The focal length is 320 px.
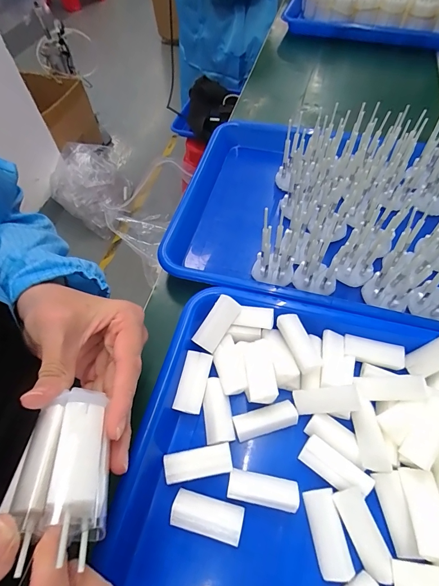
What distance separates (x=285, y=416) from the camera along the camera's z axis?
0.233 metres

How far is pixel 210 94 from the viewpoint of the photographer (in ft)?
3.067

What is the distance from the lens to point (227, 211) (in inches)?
14.31

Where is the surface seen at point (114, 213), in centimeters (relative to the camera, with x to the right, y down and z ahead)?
(-26.0, -19.7, 79.7)

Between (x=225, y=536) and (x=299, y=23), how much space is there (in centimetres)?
76.7

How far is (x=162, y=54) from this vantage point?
7.707ft

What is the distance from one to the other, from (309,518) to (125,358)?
15.5 centimetres

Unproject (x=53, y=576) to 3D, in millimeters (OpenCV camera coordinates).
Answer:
(-68, 115, 131)

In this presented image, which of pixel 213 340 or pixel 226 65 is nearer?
pixel 213 340

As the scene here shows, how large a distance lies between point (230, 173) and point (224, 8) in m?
0.851

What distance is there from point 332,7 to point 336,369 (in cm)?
65.0

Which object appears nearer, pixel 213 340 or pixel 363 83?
pixel 213 340

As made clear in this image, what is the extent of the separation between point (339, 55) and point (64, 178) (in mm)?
1021

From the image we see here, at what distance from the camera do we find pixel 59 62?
1.447 metres

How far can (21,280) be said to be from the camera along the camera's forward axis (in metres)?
0.244

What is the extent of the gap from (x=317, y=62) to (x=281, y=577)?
70.0 centimetres

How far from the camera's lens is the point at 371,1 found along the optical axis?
1.786 feet

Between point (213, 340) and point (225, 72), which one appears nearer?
point (213, 340)

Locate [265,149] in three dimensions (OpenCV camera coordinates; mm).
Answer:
(59, -186, 417)

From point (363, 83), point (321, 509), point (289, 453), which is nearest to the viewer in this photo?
point (321, 509)

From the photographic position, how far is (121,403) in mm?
174

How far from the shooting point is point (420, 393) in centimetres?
21.8

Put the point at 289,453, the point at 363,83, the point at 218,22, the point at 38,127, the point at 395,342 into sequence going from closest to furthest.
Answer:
1. the point at 289,453
2. the point at 395,342
3. the point at 363,83
4. the point at 218,22
5. the point at 38,127
